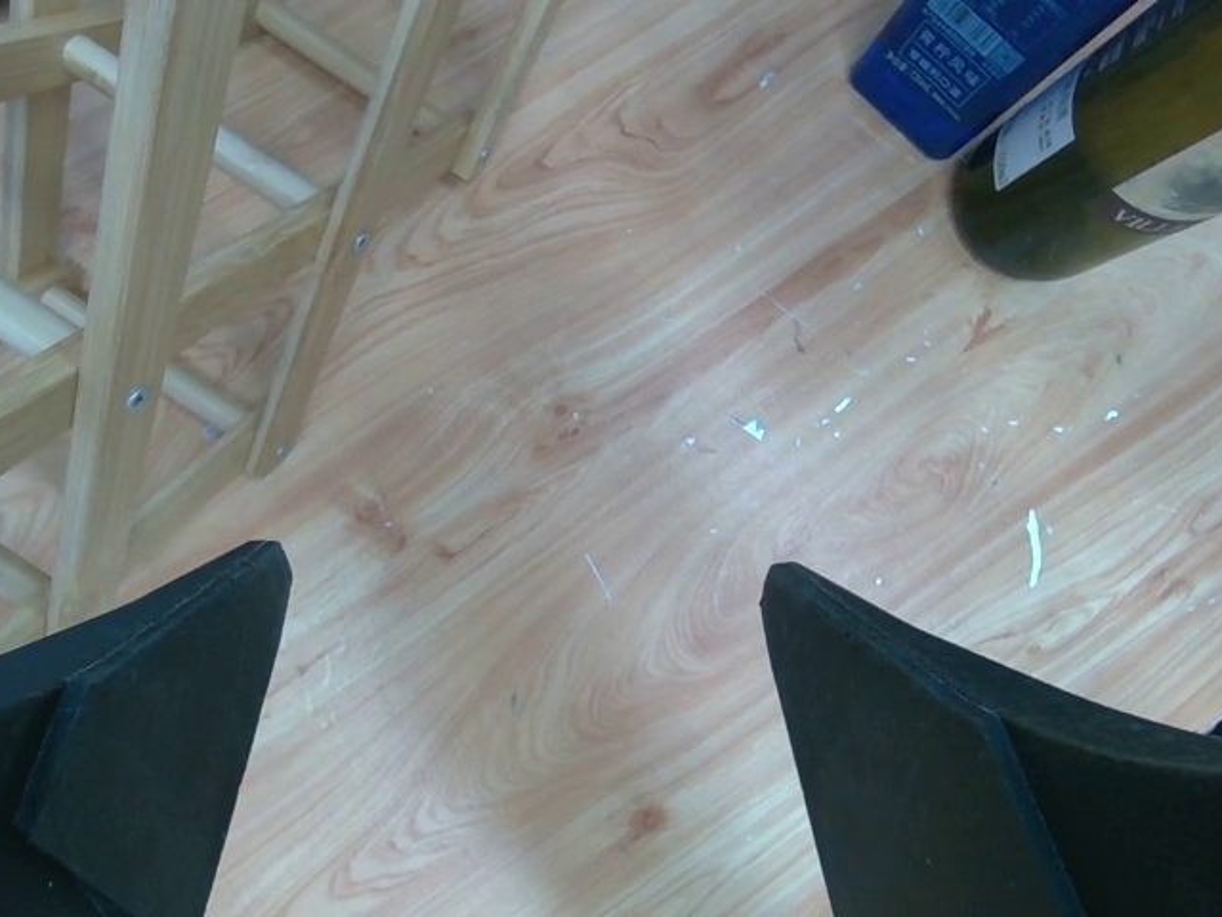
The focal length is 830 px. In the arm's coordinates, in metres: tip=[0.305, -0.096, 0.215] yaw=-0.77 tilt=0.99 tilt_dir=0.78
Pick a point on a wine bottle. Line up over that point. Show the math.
Wine bottle: at (1171, 132)
Where the gripper would land: (511, 567)
Error right in the image: about 0.211 m
Error up in the image: about 0.145 m
Image right, in the arm's axes = (cos(yaw), sin(yaw)) = (cos(-0.77), sin(-0.77)) = (0.718, -0.696)
Image up, in the arm's axes = (-sin(yaw), cos(yaw)) = (0.696, 0.718)
Move = error right * image right + error up * image up = 0.211 * (0.718, -0.696) + 0.145 * (0.696, 0.718) = (0.252, -0.043) m
Target = tip + move = (0.305, -0.096) + (0.252, -0.043) = (0.557, -0.139) m
Distance to move = sqrt(0.252^2 + (-0.043)^2) = 0.256 m
Lined up to begin with (within 0.02 m)? 0.256 >= 0.02, so no
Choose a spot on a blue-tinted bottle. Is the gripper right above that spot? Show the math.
Blue-tinted bottle: at (965, 52)
Where the gripper would land: (511, 567)
Error right in the image: about 0.171 m
Error up in the image: about 0.202 m
Image right, in the arm's axes = (cos(yaw), sin(yaw)) = (cos(-0.77), sin(-0.77)) = (0.718, -0.696)
Image up, in the arm's axes = (-sin(yaw), cos(yaw)) = (0.696, 0.718)
Move = error right * image right + error up * image up = 0.171 * (0.718, -0.696) + 0.202 * (0.696, 0.718) = (0.263, 0.026) m
Target = tip + move = (0.305, -0.096) + (0.263, 0.026) = (0.568, -0.070) m
Distance to move = sqrt(0.263^2 + 0.026^2) = 0.264 m
Lined up (within 0.02 m)? 0.264 >= 0.02, so no
